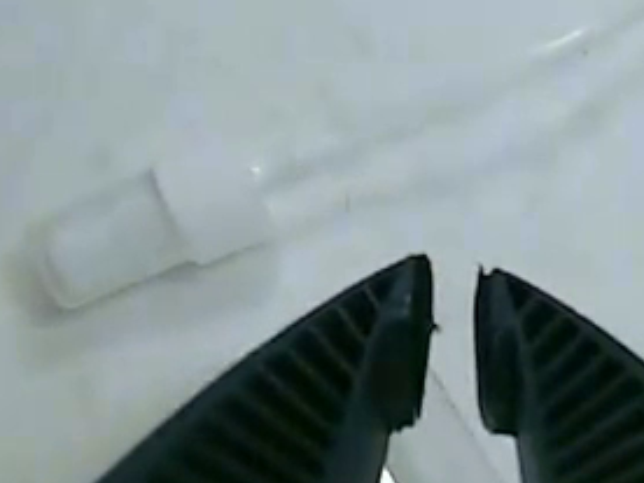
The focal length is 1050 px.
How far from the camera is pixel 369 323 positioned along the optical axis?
5.01 inches

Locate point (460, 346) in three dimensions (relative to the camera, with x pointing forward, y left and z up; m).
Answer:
(0.187, -0.025, -0.019)

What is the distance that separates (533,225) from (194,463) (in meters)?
0.11

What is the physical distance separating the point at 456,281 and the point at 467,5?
0.07 meters

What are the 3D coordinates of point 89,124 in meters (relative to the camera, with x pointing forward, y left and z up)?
(0.227, 0.047, 0.024)

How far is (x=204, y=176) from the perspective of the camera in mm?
194

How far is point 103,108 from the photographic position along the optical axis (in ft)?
0.75

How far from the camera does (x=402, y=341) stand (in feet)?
0.41

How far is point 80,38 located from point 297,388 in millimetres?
147

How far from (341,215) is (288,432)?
0.337 ft

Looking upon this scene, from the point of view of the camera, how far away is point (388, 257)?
0.655ft

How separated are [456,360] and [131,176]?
68mm

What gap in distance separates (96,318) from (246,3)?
0.260ft

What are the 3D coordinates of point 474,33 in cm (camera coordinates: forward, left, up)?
(22.4, -3.3, 4.5)

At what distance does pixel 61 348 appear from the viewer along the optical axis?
0.20 meters

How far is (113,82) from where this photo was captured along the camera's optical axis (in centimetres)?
23.2

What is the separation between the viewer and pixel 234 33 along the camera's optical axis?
235mm

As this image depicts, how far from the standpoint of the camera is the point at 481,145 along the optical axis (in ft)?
0.69
